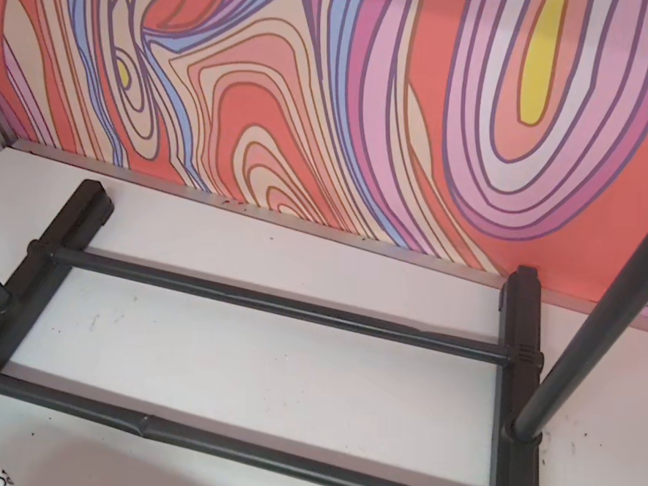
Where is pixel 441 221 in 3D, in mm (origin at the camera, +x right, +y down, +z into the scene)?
(142, -21, 601)

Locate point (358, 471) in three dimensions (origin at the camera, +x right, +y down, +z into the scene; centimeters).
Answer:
(3.2, 20.2, 43.9)

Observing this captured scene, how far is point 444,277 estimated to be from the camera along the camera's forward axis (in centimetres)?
58.9

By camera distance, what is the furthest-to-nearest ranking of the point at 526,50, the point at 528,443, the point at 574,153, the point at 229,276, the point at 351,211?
1. the point at 351,211
2. the point at 229,276
3. the point at 574,153
4. the point at 526,50
5. the point at 528,443

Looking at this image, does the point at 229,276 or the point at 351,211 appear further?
the point at 351,211

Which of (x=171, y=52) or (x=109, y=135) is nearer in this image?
(x=171, y=52)

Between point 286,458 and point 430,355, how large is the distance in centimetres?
18.7

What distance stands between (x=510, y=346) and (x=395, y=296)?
14.2cm

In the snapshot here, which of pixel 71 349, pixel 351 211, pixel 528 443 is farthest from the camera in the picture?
pixel 351 211

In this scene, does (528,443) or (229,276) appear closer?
(528,443)

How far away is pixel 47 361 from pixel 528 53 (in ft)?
1.82

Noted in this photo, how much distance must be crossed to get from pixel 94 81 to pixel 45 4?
0.09m

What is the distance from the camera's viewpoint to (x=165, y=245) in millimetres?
632

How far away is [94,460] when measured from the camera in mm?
452

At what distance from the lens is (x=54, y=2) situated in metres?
0.62

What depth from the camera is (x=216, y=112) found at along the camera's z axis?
628 mm

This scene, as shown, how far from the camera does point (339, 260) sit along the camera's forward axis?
611mm

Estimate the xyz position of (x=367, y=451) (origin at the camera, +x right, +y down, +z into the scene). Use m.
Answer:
(0.042, 0.188, 0.451)

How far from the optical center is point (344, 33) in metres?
0.51

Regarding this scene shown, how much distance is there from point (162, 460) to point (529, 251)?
45.4cm

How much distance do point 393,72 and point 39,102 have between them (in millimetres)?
518

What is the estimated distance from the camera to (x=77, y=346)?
534 mm

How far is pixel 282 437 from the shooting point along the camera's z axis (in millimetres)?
463
